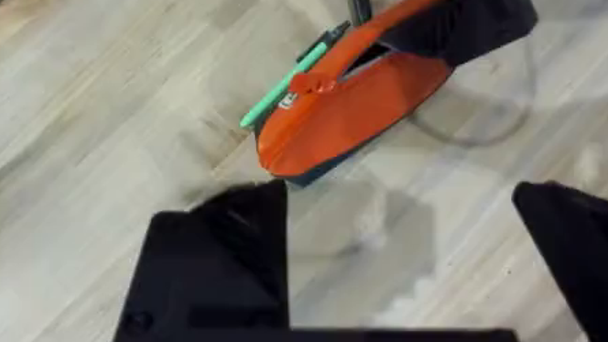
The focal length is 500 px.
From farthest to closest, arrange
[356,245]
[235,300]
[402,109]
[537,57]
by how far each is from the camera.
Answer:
[537,57], [356,245], [402,109], [235,300]

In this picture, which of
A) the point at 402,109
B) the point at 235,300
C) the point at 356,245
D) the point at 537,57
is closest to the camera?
the point at 235,300

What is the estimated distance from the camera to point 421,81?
0.41 metres

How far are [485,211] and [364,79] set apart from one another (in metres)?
0.19

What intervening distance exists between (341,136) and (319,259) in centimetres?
12.1

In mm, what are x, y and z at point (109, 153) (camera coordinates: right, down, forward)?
(-182, -17, 460)

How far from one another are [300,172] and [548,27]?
295 millimetres

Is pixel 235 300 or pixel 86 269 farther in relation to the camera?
pixel 86 269

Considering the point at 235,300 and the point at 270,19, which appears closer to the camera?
the point at 235,300

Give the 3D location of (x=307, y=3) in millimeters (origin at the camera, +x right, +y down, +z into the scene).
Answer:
(3, -166, 487)

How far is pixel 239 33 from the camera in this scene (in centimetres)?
48.0

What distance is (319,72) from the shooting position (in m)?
0.39

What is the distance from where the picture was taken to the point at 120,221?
0.45 meters

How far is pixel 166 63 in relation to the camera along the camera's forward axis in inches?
18.58

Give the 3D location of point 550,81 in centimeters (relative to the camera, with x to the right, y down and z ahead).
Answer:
(24.3, -8.9, 49.6)

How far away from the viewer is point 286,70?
479mm

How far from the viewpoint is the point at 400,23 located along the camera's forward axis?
360 mm

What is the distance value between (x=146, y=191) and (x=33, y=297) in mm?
136

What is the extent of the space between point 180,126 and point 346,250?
195mm

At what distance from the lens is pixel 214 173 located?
1.524 feet

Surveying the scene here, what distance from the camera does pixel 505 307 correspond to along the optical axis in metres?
0.47

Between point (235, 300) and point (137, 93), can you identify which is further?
point (137, 93)

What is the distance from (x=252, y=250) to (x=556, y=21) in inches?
19.32
